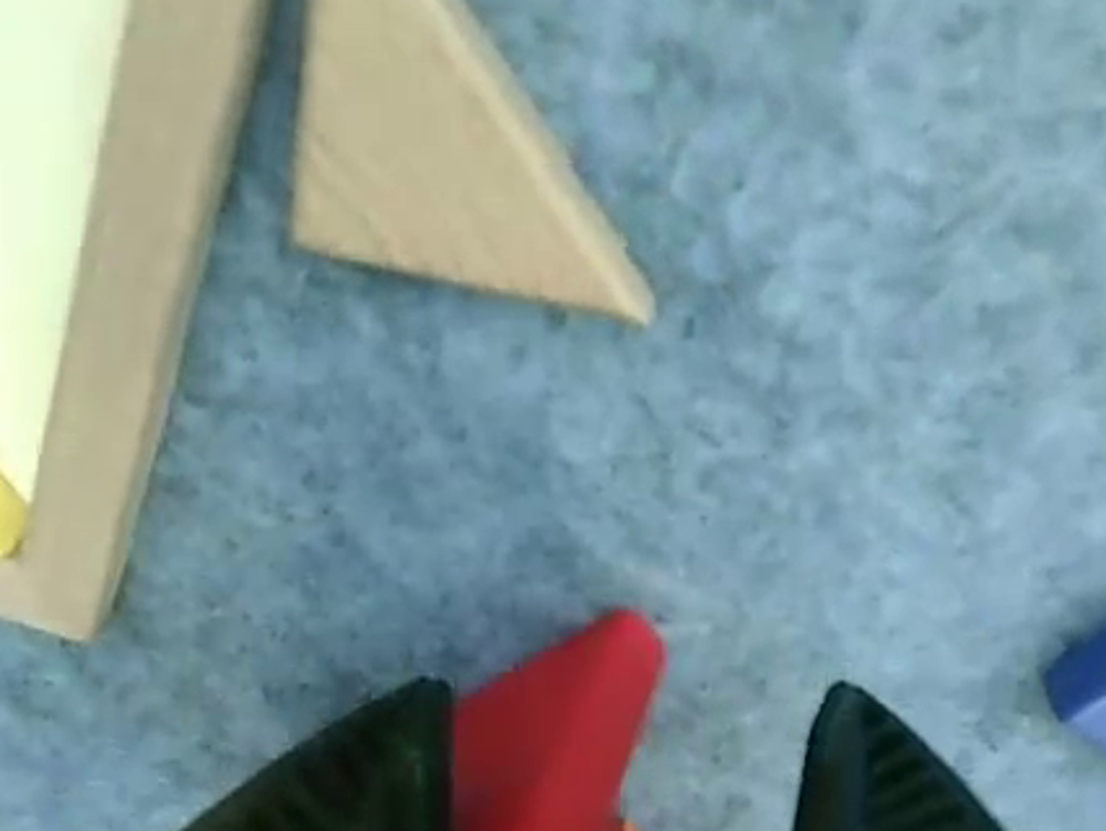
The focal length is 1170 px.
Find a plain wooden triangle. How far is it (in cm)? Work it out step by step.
Location: (432, 172)
Edge pixels: (295, 222), (512, 79)
Size in the image = √((512 - 295)² + (222 - 79)²) = 260 px
Real size ≈ 2.3 cm
Distance from the camera = focal length × real size / size in the image = 1170 × 2.3 / 260 = 10.3 cm
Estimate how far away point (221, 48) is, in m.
0.098
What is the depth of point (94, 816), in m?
0.177
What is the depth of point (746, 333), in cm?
11.8
